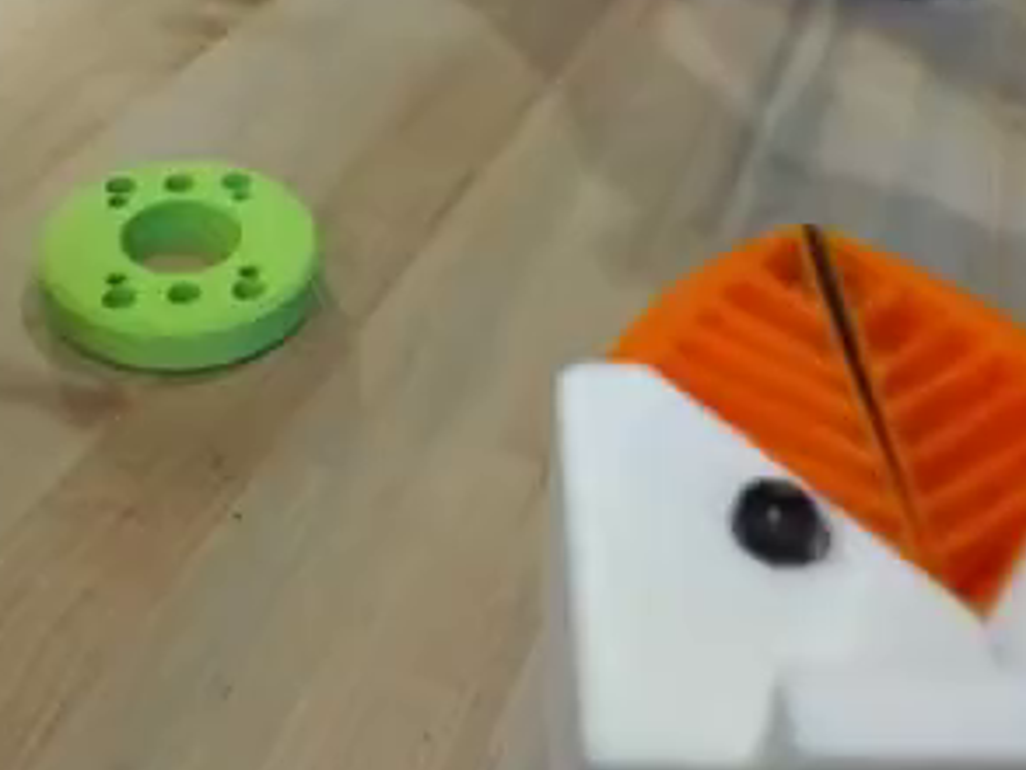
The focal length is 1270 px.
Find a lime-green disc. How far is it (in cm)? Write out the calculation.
Position in the image: (183, 239)
Edge pixels: (40, 266), (316, 266)
Size in pixels = 316 - 40 = 276 px
True size: about 8.4 cm
Depth = focal length * true size / size in pixels = 1270 * 8.4 / 276 = 38.7 cm
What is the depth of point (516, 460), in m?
0.374
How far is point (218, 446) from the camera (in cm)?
36.6
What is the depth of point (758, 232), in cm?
47.4
